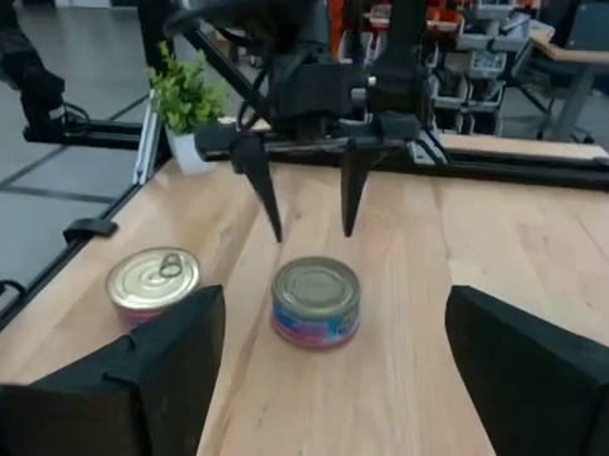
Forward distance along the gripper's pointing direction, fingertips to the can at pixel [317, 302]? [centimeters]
That'd be 20.9 cm.
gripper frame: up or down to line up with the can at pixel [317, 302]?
Go down.
